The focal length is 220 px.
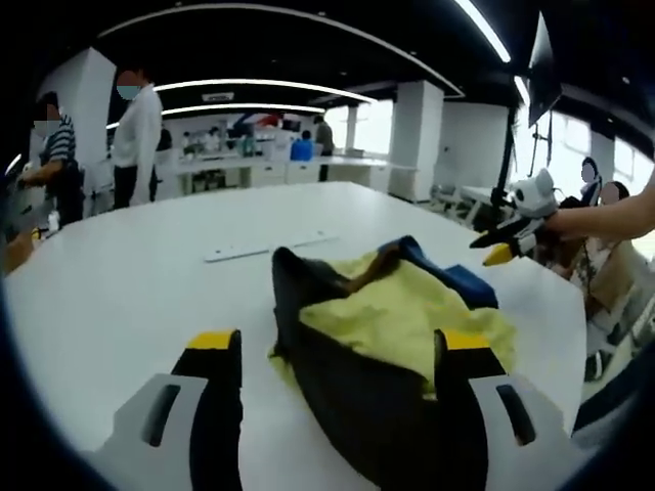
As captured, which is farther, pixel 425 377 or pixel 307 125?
pixel 307 125

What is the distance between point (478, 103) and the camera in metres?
3.139

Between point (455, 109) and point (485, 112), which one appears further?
point (455, 109)

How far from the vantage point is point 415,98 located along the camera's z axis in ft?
10.883

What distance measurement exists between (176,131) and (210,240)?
5977 millimetres

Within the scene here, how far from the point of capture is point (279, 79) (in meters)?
3.875

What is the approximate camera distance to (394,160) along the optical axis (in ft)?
13.353

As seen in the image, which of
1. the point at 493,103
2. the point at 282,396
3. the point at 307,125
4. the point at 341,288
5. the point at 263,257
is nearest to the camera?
the point at 282,396

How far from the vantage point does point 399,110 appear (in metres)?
3.695

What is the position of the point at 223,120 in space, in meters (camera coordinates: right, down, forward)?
(-3.008, -3.223, 4.561)

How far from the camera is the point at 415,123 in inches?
136.84

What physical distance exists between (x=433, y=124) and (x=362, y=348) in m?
4.478

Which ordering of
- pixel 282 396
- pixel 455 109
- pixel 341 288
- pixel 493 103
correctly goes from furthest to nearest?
pixel 455 109
pixel 493 103
pixel 341 288
pixel 282 396

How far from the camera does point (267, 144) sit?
216.0 cm

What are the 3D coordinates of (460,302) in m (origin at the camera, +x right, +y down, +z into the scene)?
(0.145, 0.072, 0.219)

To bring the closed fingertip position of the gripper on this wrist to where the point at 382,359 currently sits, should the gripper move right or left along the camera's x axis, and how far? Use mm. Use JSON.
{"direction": "right", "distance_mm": 45}

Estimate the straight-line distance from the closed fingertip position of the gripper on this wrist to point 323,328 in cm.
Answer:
11.2

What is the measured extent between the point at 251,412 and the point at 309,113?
22.377 ft

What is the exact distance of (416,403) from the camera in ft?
0.447

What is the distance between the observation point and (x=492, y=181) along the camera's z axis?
3.355m

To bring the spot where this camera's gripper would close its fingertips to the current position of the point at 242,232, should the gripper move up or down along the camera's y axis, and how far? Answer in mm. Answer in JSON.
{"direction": "up", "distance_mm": 70}

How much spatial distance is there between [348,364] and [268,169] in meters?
2.187

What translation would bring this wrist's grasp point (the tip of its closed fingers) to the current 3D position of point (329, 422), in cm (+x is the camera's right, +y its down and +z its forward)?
(-0.4, 9.5, 0.5)

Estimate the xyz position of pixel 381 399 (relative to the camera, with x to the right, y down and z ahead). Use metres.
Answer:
(0.037, 0.131, 0.142)

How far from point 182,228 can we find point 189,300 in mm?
300

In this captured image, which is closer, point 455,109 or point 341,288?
point 341,288

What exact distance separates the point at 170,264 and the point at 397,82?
4889mm
